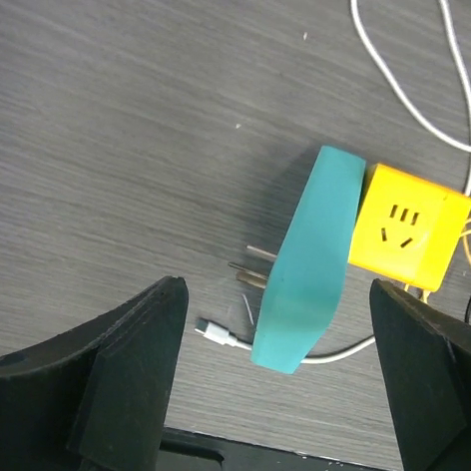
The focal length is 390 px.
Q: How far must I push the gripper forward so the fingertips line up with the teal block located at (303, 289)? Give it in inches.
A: 0.6 in.
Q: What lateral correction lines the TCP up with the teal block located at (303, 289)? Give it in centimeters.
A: 1.1 cm to the right.
